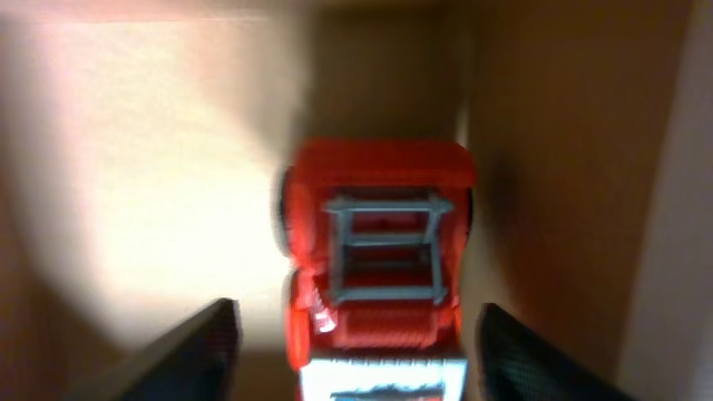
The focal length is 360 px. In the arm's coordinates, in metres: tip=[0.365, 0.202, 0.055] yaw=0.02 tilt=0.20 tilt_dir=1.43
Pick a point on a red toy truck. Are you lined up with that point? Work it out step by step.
Red toy truck: pixel (377, 198)
Going straight down, the gripper lands at: (352, 331)
Gap right in the picture ≈ 0.006 m
Gap up in the picture ≈ 0.036 m
Picture right, in the arm's axes = (cos(yaw), sin(yaw)) = (cos(0.02), sin(0.02)) = (1.000, 0.020)
Picture up, in the arm's axes = (-sin(yaw), cos(yaw)) = (-0.020, 1.000)
Move = gap right × picture right + gap up × picture up = 0.006 × (1.000, 0.020) + 0.036 × (-0.020, 1.000) = (0.005, 0.036) m
Target = tip + move = (0.365, 0.202) + (0.005, 0.036) = (0.370, 0.238) m
Distance to move = √(0.005² + 0.036²) = 0.036 m
Lined up (within 0.02 m)? 0.036 ≥ 0.02, so no
